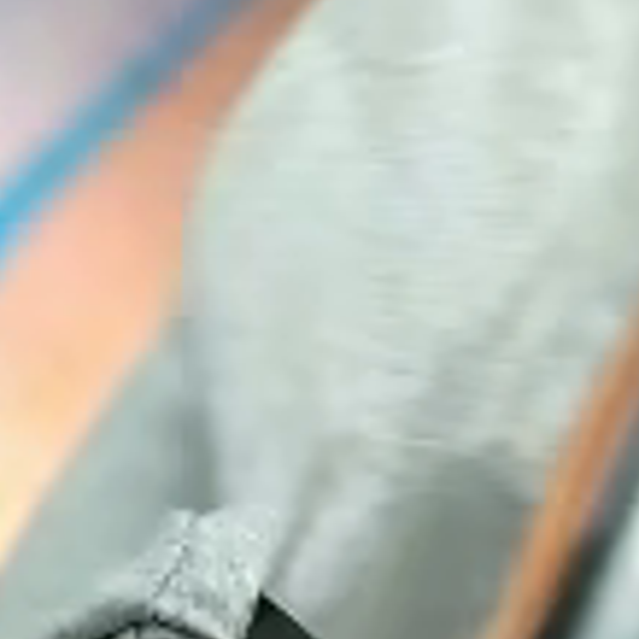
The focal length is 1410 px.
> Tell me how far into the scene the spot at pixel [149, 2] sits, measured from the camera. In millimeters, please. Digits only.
1030
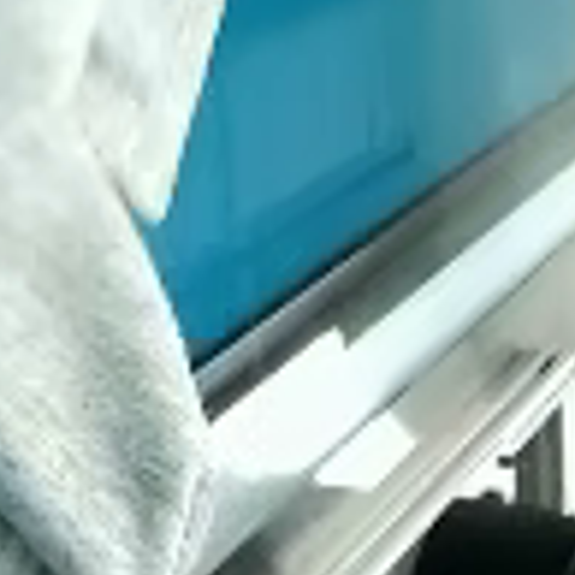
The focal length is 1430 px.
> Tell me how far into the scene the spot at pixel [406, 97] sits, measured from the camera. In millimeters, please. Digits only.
665
